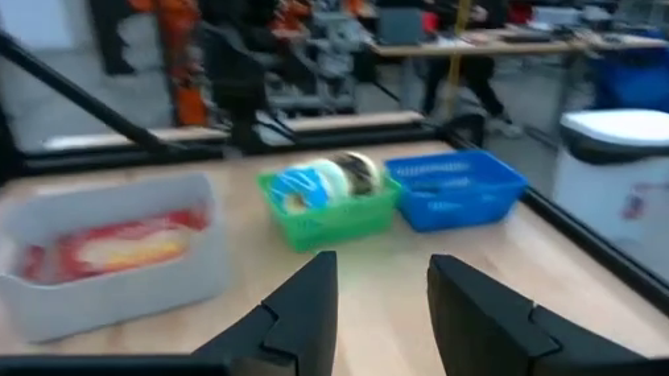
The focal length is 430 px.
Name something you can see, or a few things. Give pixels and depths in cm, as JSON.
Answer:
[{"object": "grey bin", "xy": [114, 252], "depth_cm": 40.4}]

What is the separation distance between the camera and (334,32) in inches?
87.35

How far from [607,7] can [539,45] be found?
3031 millimetres

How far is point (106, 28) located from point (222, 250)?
4135 mm

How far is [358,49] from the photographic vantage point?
7.507ft

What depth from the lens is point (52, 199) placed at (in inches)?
17.37

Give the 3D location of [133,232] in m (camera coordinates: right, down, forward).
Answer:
(-0.204, 0.046, 0.435)

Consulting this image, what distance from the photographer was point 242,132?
71.1 centimetres

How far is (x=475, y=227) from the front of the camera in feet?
1.728

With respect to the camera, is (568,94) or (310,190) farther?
(568,94)

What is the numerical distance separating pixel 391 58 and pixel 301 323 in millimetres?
2524

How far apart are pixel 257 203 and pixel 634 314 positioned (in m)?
0.443

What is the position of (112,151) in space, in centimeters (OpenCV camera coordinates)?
(-37.3, -6.2, 72.1)

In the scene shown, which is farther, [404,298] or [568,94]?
[568,94]

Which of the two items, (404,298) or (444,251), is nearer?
(404,298)

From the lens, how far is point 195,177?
48.5 centimetres

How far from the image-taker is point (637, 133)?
4.863 feet

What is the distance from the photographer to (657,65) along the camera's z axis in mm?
2626
